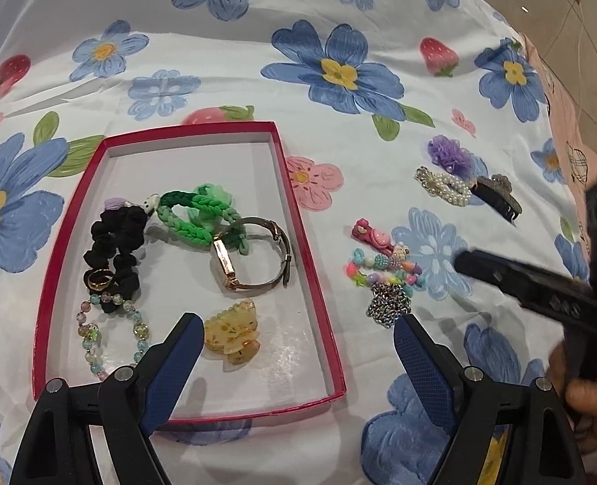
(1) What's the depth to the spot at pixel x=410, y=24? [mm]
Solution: 429
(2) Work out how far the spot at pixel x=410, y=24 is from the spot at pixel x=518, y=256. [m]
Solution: 0.522
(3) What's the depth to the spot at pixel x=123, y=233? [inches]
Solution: 7.3
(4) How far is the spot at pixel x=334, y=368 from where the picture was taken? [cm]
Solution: 15.8
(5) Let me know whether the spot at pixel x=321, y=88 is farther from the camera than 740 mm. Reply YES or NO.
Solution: NO
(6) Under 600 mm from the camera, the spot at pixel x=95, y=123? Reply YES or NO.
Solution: YES
